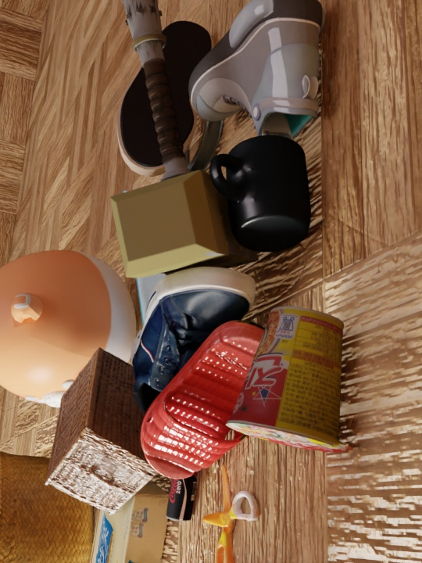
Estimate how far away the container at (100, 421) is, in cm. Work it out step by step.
Edge pixels: (100, 348), (101, 510)
Real size across the view ≈ 22.2 cm
Apparent size = √((101 − 100)² + (510 − 348)²) = 162 px
Focal length ≈ 720 px
Distance = focal length × real size ÷ apparent size = 720 × 22.2 ÷ 162 = 98.7 cm
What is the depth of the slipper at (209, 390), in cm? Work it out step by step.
Edge pixels: (263, 332), (149, 464)
Real size across the view ≈ 19.0 cm
Apparent size = √((263 − 149)² + (464 − 332)²) = 174 px
Distance = focal length × real size ÷ apparent size = 720 × 19.0 ÷ 174 = 78.6 cm
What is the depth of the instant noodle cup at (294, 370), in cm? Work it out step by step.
Edge pixels: (290, 306), (290, 446)
Real size across the view ≈ 12.4 cm
Apparent size = 446 − 306 = 140 px
Distance = focal length × real size ÷ apparent size = 720 × 12.4 ÷ 140 = 63.8 cm
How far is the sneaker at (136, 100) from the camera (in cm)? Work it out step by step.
Edge pixels: (179, 21), (143, 175)
Real size across the view ≈ 23.8 cm
Apparent size = √((179 − 143)² + (175 − 21)²) = 158 px
Distance = focal length × real size ÷ apparent size = 720 × 23.8 ÷ 158 = 108.5 cm
